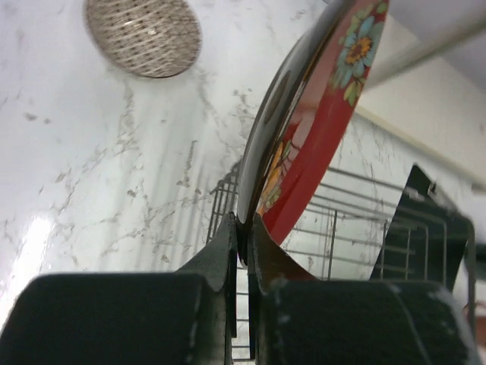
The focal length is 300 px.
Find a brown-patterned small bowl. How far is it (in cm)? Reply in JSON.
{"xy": [150, 37], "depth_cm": 32.9}
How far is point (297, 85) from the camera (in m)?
0.105
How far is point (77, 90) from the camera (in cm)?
32.8
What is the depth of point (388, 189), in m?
0.543
